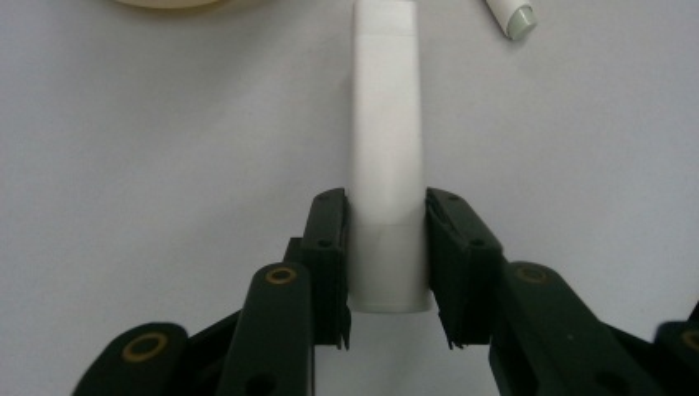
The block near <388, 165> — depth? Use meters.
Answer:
0.082 meters
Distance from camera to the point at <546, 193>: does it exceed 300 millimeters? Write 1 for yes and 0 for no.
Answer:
0
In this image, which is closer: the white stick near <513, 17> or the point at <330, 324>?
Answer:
the point at <330, 324>
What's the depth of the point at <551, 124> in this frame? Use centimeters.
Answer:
14.1 centimeters
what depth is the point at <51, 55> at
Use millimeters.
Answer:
127 millimeters
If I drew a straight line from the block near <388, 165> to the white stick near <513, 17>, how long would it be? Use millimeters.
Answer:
98 millimeters
